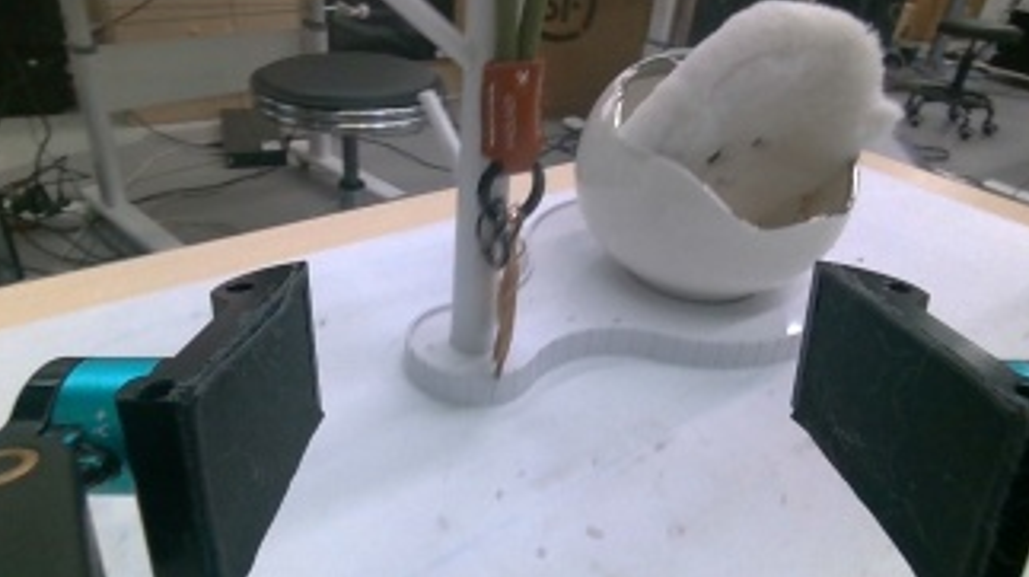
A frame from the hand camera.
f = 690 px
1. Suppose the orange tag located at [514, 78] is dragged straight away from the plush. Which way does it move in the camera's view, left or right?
left
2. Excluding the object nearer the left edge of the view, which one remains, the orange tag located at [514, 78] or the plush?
the plush
